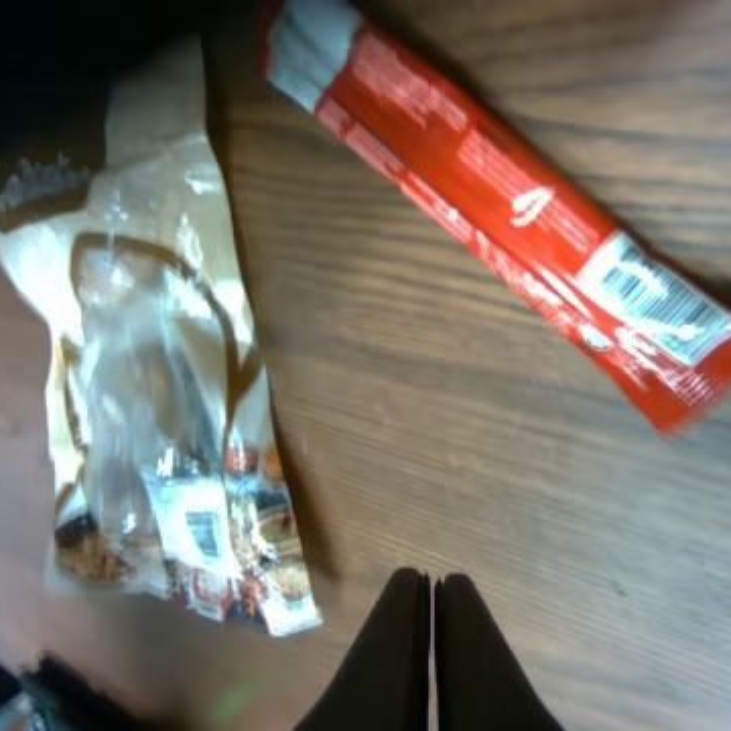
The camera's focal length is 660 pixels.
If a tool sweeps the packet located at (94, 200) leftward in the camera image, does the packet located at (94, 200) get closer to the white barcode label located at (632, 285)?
no
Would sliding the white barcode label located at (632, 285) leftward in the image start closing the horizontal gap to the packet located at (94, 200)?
yes
